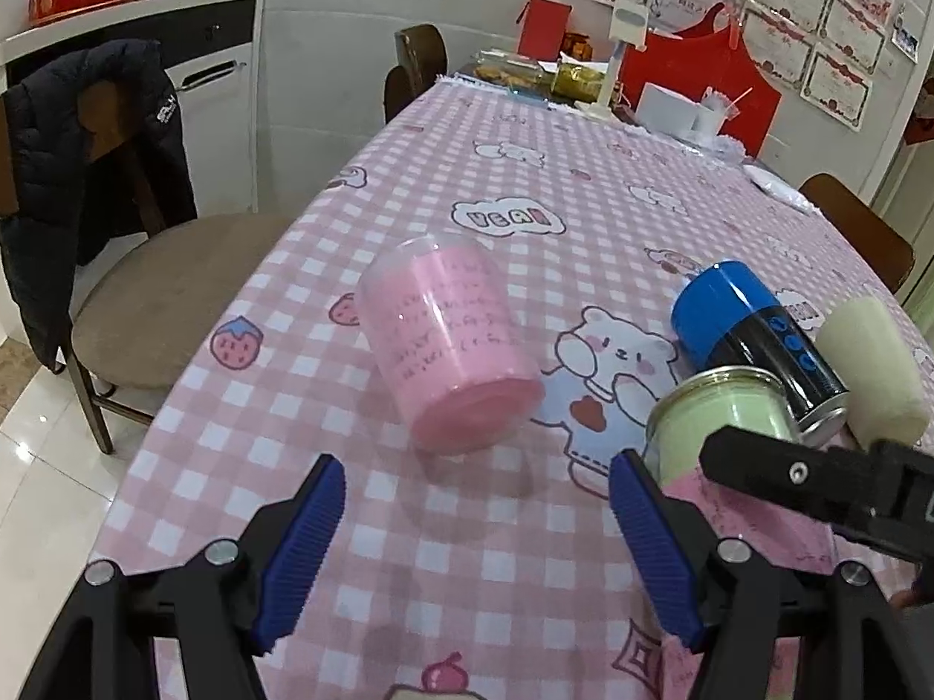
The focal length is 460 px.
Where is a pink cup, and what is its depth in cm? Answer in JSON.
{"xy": [456, 365], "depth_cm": 15.4}
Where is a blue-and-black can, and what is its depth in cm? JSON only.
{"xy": [729, 318], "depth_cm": 22.3}
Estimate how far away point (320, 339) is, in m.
0.21
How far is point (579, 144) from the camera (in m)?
0.56
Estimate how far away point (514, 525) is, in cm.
16.7
